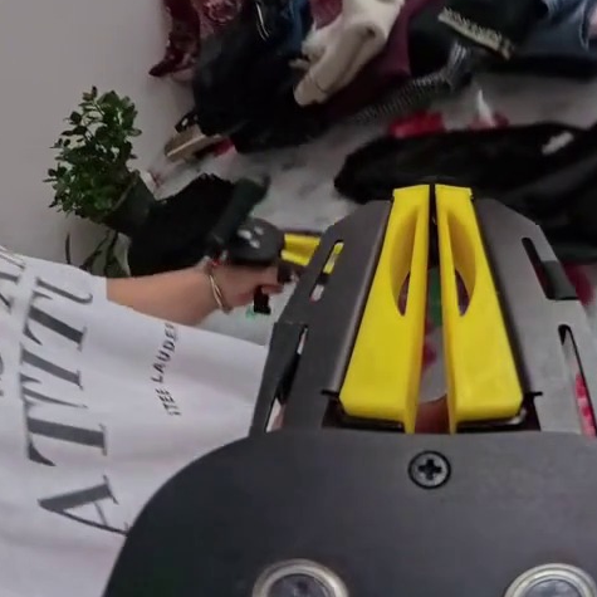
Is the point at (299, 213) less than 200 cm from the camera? Yes
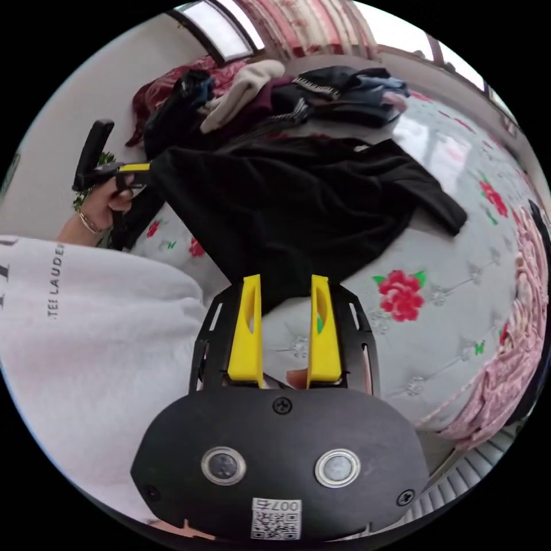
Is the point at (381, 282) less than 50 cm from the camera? Yes
